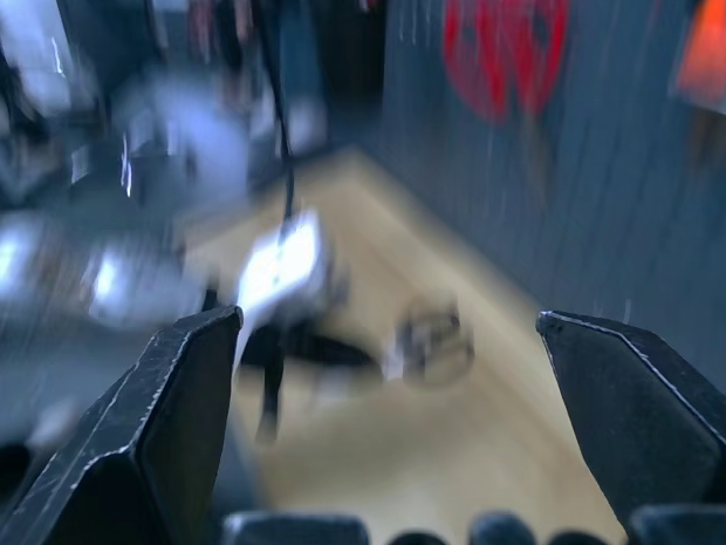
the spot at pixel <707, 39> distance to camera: 21.5 cm.
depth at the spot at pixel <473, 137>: 42.9 cm.
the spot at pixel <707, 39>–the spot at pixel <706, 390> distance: 22.3 cm.
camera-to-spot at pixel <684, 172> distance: 27.3 cm.
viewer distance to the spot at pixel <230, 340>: 9.8 cm.
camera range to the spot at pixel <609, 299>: 35.7 cm.
